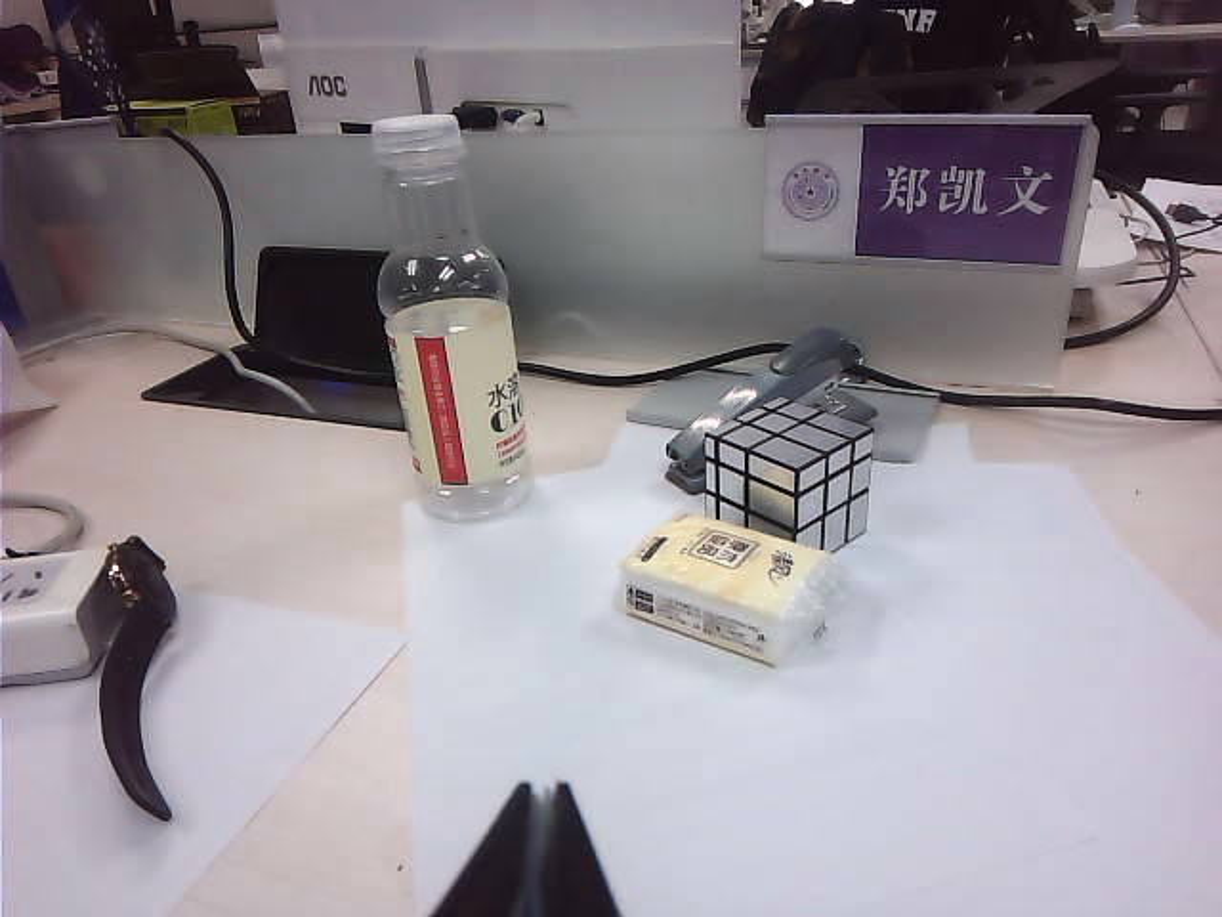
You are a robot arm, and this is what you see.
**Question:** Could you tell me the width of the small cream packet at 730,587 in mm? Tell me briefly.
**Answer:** To grasp the small cream packet at 730,587, the gripper must open about 54mm.

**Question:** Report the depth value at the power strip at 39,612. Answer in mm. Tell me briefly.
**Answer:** The range from the camera to the power strip at 39,612 is 363mm.

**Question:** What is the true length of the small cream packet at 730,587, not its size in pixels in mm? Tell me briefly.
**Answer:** The true length of the small cream packet at 730,587, not its pixel size, is 86mm.

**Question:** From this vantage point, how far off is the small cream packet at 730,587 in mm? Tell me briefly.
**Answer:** The camera is separated from the small cream packet at 730,587 by 356mm.

